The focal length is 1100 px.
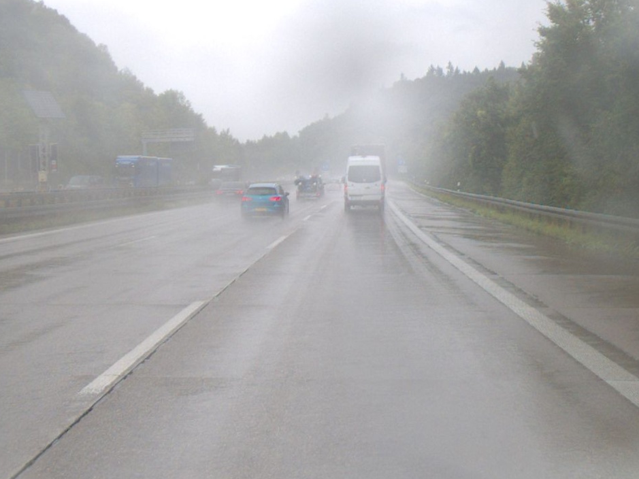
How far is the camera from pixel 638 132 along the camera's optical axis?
36.7m

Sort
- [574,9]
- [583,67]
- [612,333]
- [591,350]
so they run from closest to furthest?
[591,350] → [612,333] → [583,67] → [574,9]

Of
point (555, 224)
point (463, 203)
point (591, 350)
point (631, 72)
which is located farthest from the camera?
point (463, 203)

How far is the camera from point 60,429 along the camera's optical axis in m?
6.67

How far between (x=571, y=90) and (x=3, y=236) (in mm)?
25303

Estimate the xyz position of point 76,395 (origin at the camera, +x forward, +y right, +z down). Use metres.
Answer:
(7.59, -1.65, 1.01)

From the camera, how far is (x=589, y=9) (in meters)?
47.3

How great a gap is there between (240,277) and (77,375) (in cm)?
853

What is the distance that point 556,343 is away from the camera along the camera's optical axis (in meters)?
10.2

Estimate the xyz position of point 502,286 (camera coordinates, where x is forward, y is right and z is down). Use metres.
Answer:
(15.92, 2.66, 0.65)

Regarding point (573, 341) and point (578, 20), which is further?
point (578, 20)

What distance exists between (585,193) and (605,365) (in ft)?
122

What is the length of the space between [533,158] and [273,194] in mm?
26832

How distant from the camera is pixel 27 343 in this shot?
997 cm

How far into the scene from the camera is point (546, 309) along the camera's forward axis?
42.6 ft

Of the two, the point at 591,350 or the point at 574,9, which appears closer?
the point at 591,350

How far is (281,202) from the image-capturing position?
1684 inches

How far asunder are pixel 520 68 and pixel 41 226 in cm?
2393

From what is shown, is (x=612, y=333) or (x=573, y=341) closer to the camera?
(x=573, y=341)

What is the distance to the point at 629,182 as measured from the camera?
123 ft

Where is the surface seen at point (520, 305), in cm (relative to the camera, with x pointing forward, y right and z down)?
(1358, 248, 77)

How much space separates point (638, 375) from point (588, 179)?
124 ft

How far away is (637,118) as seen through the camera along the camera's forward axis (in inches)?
1490
